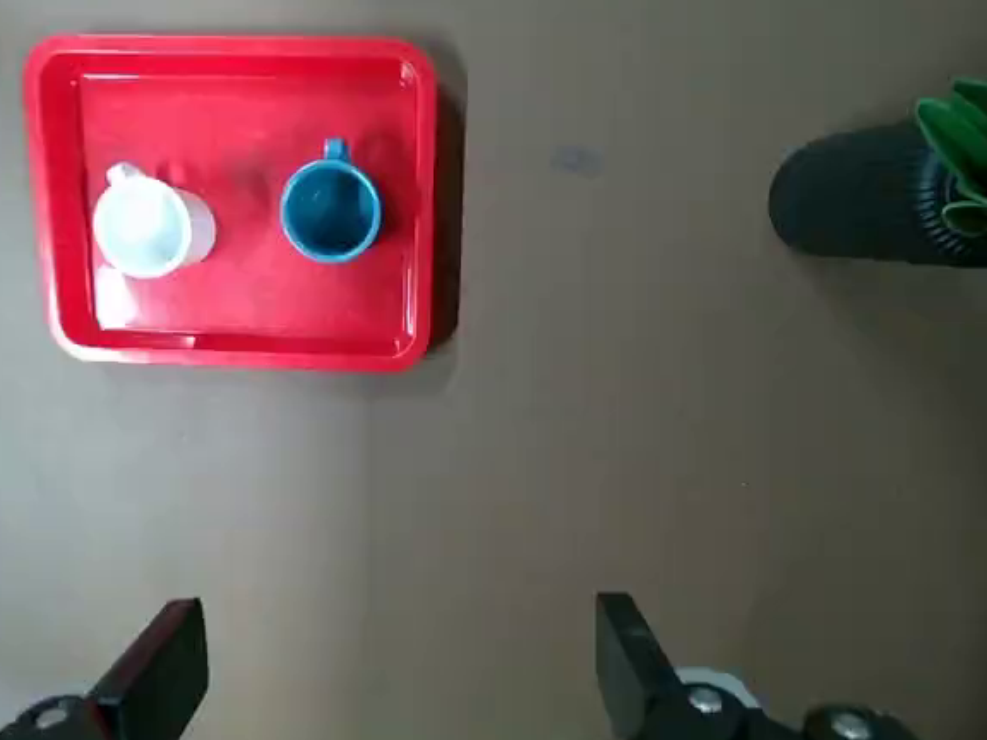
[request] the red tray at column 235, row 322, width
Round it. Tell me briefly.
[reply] Somewhere near 35 centimeters.
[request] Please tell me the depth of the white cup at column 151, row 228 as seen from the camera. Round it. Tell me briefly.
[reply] The depth is 55 centimeters.
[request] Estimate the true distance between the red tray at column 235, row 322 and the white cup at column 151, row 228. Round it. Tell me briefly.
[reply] I'd say 10 centimeters.
